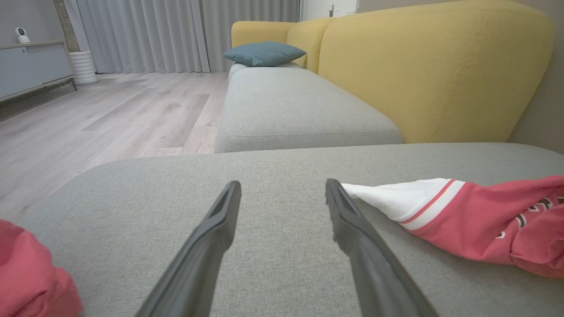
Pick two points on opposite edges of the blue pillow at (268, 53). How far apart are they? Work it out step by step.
Physical span ≈ 64.6 cm
Opposite edges: (223, 53), (305, 53)
Apparent span = 305 − 223 = 82 px
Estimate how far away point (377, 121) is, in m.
0.65
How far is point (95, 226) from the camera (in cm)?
24.5
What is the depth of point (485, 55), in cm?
48.8
